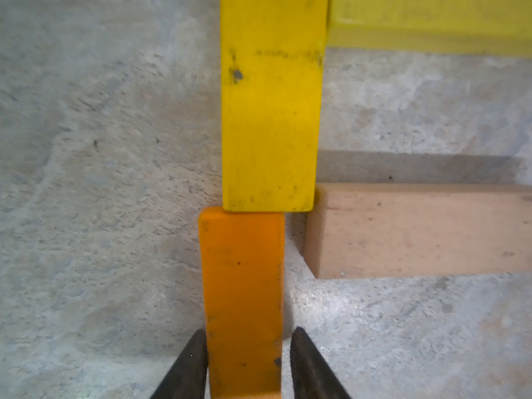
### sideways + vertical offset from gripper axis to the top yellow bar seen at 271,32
Right 0.005 metres / up 0.100 metres

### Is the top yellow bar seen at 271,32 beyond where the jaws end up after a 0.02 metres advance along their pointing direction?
No

